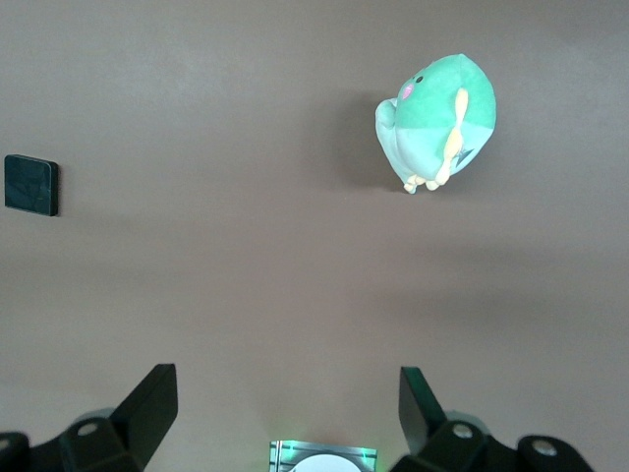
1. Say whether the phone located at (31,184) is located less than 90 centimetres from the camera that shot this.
yes
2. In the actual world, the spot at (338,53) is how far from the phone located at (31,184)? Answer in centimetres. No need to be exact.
50 centimetres
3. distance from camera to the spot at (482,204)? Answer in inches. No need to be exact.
22 inches
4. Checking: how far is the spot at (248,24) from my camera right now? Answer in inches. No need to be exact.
21 inches
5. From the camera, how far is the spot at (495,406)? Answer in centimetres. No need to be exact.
65 centimetres
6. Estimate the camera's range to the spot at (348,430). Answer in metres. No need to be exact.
0.67 metres
